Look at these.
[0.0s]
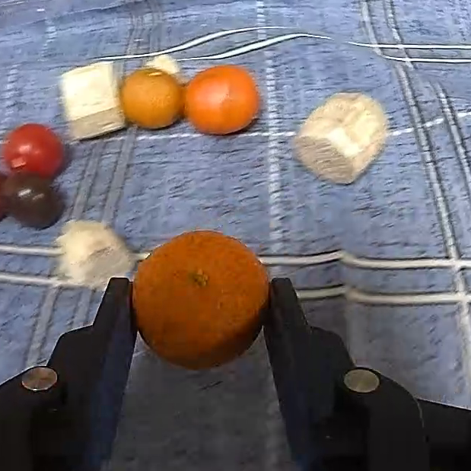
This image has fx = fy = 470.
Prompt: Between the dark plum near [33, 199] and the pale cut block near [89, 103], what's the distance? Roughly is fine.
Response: 56mm

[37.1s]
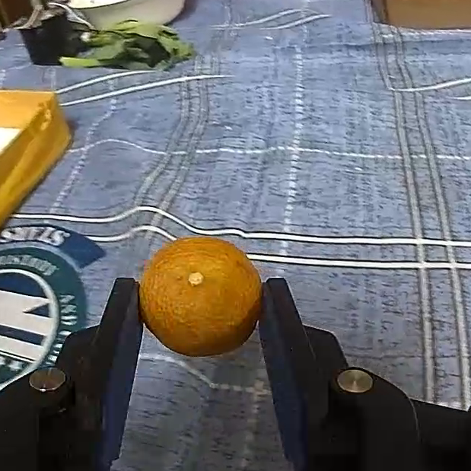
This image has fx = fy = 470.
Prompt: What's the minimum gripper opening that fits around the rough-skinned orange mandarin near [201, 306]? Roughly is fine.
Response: 29mm

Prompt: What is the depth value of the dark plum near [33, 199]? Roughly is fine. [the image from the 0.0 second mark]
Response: 191mm

